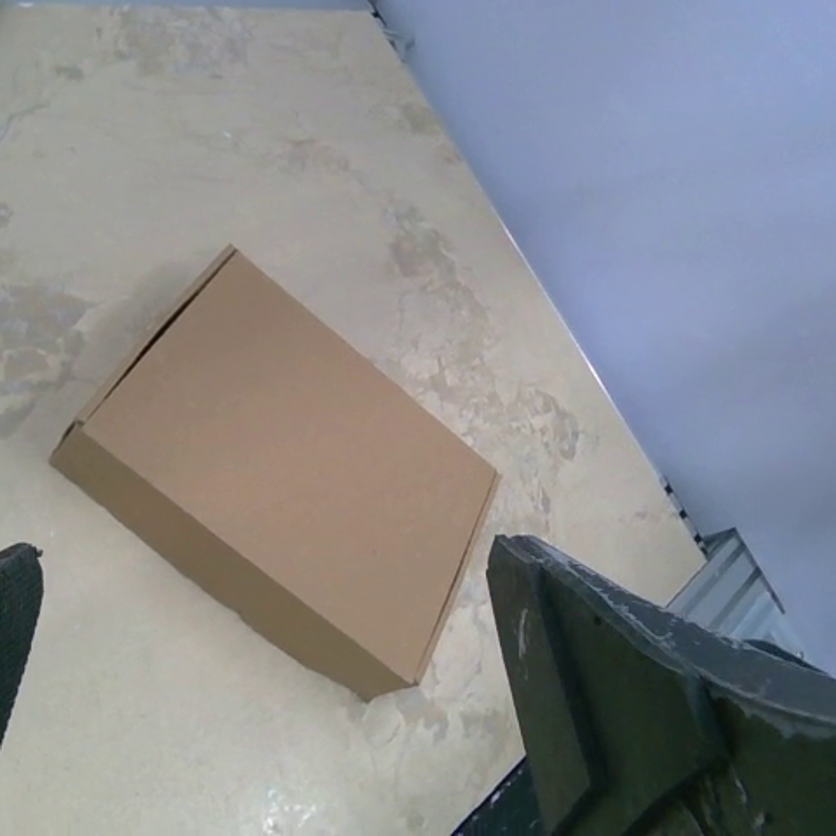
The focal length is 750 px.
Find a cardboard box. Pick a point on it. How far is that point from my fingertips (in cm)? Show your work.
Where the fingertips would meet: at (275, 548), depth ≈ 14.8 cm
Cardboard box: at (251, 444), depth ≈ 46.6 cm
Ahead = object depth - fingertip depth = 46.6 - 14.8 = 31.8 cm
Right of the fingertips ≈ -3.2 cm
Down from the fingertips ≈ -1.2 cm
Total distance = √(ahead² + right² + down²) = √(31.8² + (-3.2)² + (-1.2)²) = 32.0 cm
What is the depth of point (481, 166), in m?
0.867
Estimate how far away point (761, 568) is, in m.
0.782
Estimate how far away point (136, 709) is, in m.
0.432
